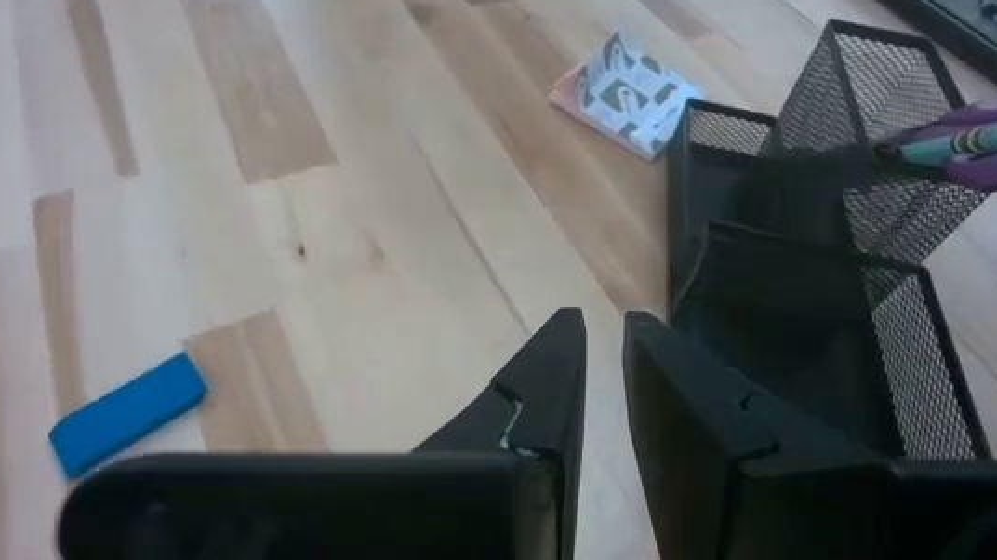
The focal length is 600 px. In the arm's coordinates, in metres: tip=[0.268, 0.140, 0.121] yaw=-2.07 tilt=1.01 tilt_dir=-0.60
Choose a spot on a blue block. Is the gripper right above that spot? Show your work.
Blue block: at (162, 393)
Where the gripper would land: (511, 510)
Offset right in the image ≈ -0.134 m
Offset up in the image ≈ 0.034 m
Image right, in the arm's axes = (cos(yaw), sin(yaw)) = (cos(-2.07), sin(-2.07)) = (-0.479, -0.878)
Image up, in the arm's axes = (-sin(yaw), cos(yaw)) = (0.878, -0.479)
Move = offset right × image right + offset up × image up = -0.134 × (-0.479, -0.878) + 0.034 × (0.878, -0.479) = (0.094, 0.101) m
Goal = tip + move = (0.268, 0.140) + (0.094, 0.101) = (0.362, 0.241) m
Distance to move = √(0.094² + 0.101²) = 0.138 m
Lined up (within 0.02 m)? 0.138 ≥ 0.02, so no
